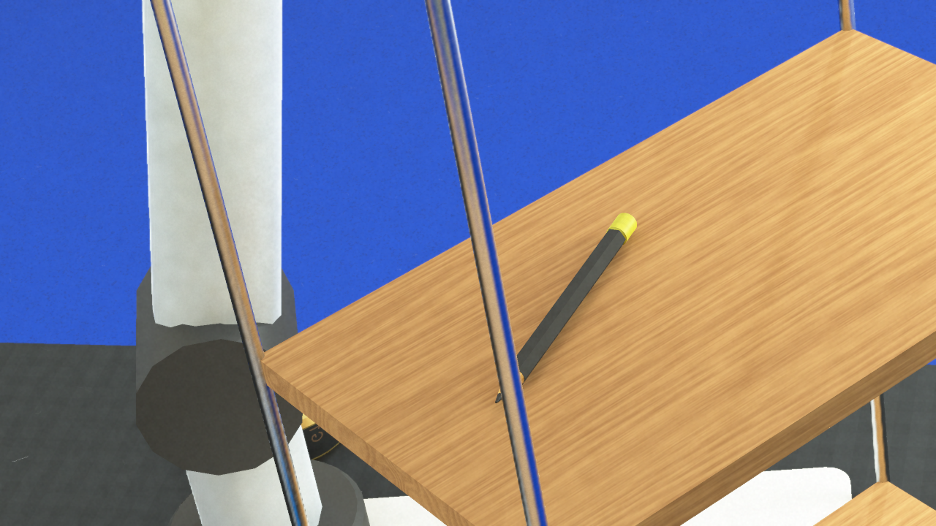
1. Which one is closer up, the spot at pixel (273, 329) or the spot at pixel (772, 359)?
the spot at pixel (772, 359)
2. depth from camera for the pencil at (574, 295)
1043 millimetres
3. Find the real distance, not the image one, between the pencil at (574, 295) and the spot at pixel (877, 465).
405 millimetres
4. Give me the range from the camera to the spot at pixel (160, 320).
1311 millimetres
